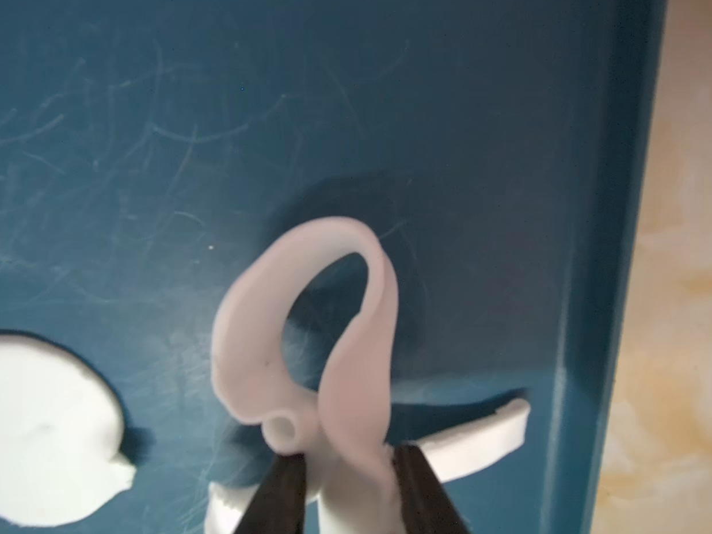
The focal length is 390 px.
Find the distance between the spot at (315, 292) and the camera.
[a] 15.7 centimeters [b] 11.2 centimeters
b
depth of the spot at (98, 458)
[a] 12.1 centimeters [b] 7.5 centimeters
a
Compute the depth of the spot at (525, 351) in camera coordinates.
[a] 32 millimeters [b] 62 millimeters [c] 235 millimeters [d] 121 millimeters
d
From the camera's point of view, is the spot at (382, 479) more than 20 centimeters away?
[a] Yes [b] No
b
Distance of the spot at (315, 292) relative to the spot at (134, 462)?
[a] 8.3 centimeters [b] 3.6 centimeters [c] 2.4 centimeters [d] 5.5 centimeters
a
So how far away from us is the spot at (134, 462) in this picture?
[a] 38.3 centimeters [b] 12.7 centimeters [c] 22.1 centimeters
b
